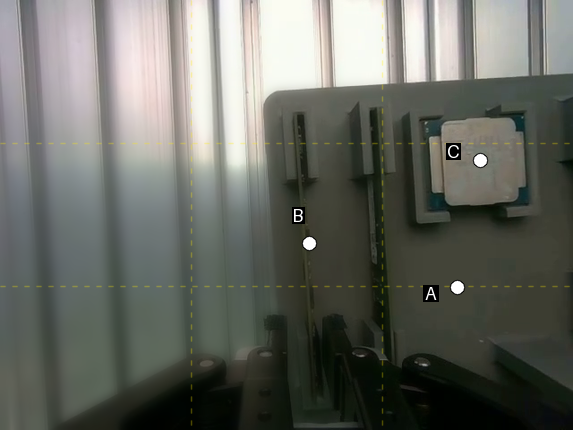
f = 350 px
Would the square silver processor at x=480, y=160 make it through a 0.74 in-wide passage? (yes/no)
No
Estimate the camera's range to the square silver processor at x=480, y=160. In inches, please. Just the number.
6.9
